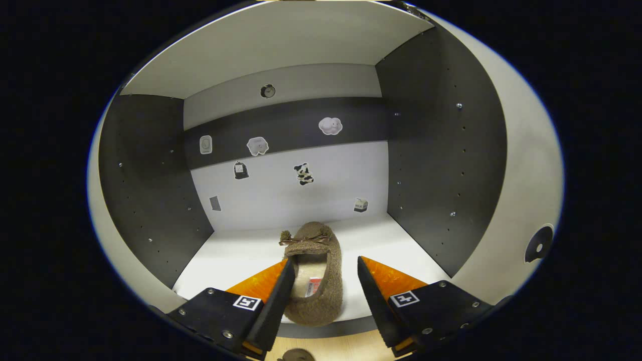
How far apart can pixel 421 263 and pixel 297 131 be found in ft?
1.350

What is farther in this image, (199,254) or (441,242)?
(199,254)

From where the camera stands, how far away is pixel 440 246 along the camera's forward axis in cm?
19.6

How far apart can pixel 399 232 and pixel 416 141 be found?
0.231 meters

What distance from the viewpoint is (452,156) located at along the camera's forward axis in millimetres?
157

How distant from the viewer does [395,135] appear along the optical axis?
0.307 m

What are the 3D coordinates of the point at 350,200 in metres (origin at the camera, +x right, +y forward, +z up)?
(0.078, 0.423, -0.050)

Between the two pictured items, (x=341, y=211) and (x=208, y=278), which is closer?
(x=208, y=278)

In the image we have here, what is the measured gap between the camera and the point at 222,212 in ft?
1.303

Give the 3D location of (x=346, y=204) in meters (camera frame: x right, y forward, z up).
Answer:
(0.068, 0.426, -0.061)

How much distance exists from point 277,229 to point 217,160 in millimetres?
268

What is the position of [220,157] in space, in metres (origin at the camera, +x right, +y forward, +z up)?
(-0.258, 0.349, 0.078)

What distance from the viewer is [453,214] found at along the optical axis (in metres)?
0.167

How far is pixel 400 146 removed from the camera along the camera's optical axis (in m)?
0.296

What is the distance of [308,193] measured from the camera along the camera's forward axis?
41.1 centimetres

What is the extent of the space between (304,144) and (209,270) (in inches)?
15.98

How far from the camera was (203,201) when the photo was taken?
14.80 inches

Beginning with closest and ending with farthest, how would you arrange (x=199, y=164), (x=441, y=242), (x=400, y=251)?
1. (x=441, y=242)
2. (x=400, y=251)
3. (x=199, y=164)

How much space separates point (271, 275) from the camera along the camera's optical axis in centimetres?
11.0

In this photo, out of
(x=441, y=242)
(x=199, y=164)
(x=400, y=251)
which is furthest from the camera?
(x=199, y=164)

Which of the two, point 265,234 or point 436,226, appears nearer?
point 436,226

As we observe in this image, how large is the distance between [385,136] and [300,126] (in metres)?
0.209

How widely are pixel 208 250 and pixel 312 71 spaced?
22.93 inches
